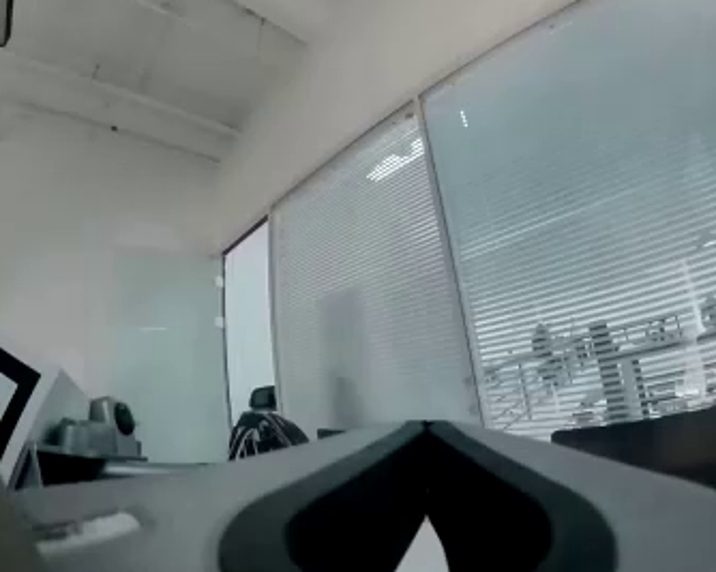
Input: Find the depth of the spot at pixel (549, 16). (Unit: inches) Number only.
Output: 30.2
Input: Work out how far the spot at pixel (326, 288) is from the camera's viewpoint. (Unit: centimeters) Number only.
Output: 153.1
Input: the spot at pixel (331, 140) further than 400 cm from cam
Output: No.
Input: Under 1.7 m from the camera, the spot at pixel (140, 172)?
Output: No.
